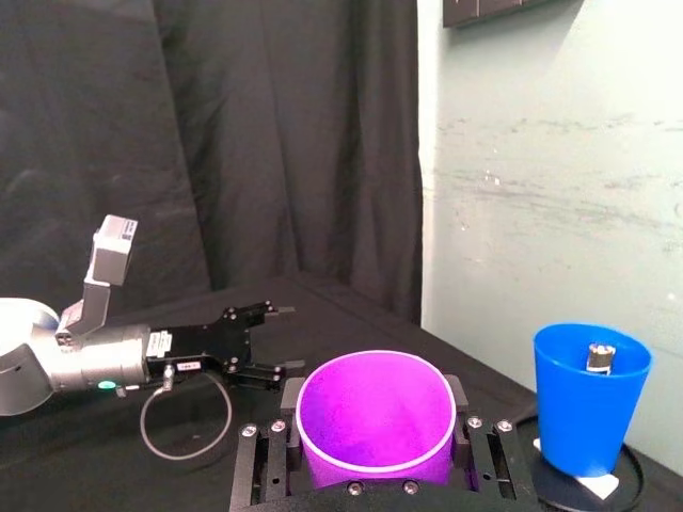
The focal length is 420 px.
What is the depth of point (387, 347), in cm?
61.6
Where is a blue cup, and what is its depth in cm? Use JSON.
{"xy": [587, 408], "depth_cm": 23.9}
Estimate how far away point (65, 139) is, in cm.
67.3
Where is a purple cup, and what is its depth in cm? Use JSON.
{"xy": [376, 410], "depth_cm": 16.7}
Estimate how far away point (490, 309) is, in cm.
91.6
